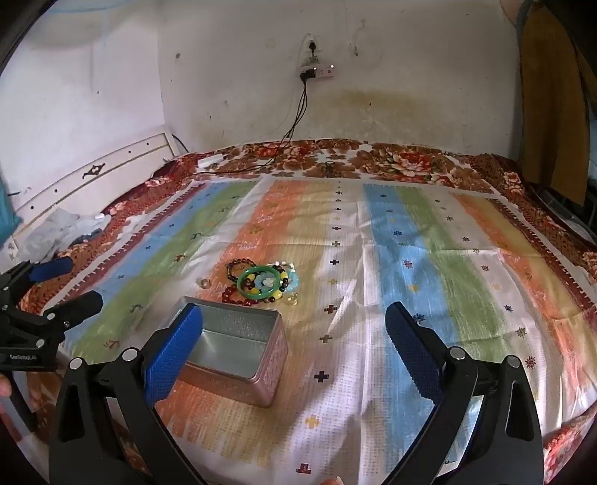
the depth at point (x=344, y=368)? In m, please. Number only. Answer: 0.24
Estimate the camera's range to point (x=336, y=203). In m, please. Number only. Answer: 0.63
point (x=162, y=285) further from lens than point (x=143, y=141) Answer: no
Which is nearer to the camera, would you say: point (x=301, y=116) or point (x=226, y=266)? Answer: point (x=226, y=266)
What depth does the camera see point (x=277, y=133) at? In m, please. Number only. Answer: 1.10
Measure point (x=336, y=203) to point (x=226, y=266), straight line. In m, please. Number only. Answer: 0.36
